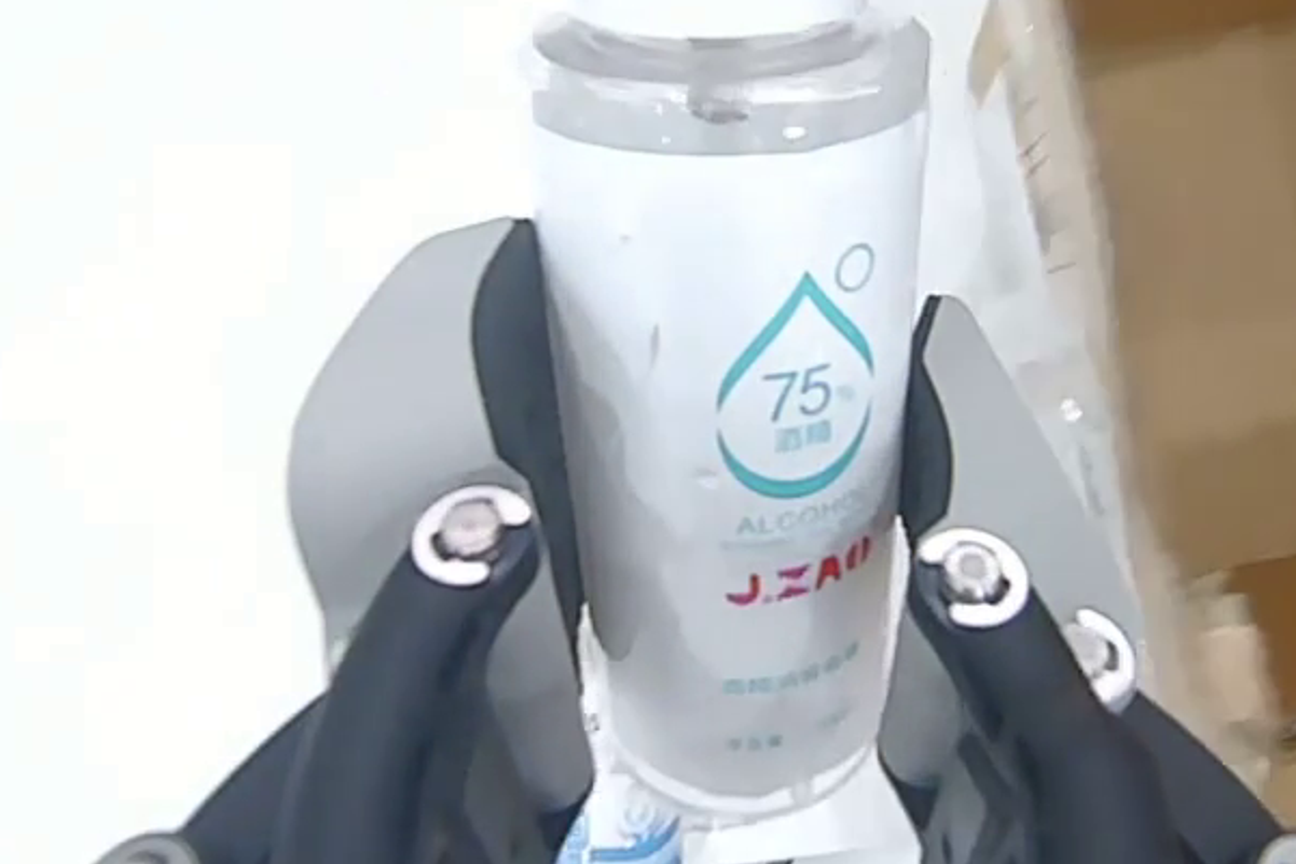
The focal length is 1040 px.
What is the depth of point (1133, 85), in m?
0.412
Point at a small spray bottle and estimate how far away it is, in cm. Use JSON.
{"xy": [732, 123], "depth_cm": 9.3}
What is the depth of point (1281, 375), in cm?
39.9
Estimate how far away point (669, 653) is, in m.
0.120
